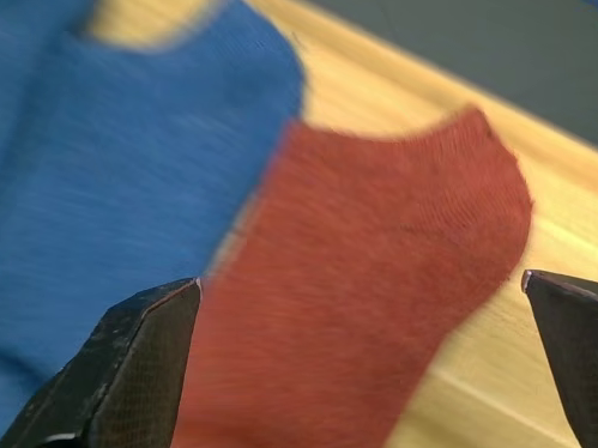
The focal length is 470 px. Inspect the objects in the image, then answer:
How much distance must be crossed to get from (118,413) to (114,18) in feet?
0.55

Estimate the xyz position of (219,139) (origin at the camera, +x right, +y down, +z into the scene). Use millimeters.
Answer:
(-28, -29, 166)

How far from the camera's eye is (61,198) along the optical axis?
0.16 metres

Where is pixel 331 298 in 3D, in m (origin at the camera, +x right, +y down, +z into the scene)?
(0.011, 0.026, 0.160)

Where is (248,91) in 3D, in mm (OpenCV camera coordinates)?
(-18, -47, 169)

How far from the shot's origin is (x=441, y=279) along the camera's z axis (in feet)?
0.53

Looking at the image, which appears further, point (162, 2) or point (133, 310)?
point (162, 2)

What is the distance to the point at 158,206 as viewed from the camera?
0.16 metres

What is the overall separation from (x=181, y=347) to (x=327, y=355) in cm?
7.5

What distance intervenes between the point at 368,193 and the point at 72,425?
0.13 m

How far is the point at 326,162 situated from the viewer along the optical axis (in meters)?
0.17

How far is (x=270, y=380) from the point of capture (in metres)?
0.15

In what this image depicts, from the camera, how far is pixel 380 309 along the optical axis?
0.520 feet

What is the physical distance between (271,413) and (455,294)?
7.4 centimetres

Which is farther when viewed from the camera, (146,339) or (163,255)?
(163,255)

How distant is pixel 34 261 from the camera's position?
0.520 ft

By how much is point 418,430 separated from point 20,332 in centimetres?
13.6

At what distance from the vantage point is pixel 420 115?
17.5 cm

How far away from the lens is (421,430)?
0.16 meters

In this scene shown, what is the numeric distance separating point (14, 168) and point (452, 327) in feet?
0.52

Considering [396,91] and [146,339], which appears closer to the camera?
[146,339]
